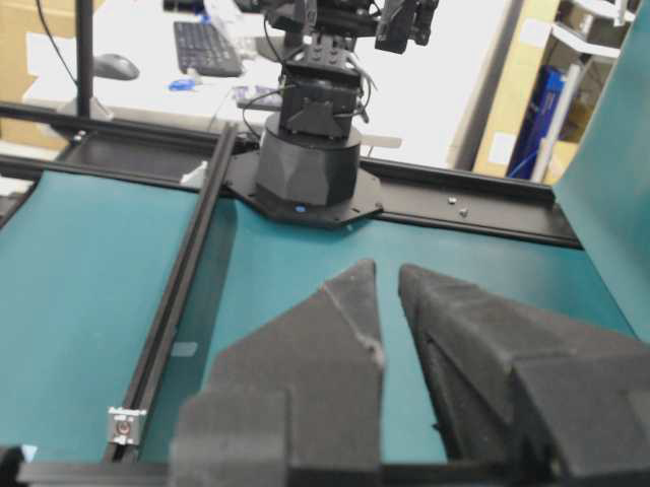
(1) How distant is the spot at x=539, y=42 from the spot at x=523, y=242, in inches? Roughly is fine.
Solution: 77 inches
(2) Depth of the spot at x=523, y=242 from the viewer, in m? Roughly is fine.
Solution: 0.86 metres.
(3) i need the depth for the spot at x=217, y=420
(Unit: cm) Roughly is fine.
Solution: Looks like 7 centimetres.
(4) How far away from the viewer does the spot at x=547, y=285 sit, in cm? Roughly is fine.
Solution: Maybe 78 centimetres.
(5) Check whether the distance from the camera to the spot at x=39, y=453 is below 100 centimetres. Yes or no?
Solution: Yes.
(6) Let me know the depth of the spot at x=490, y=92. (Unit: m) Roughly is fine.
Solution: 2.62 metres, roughly.
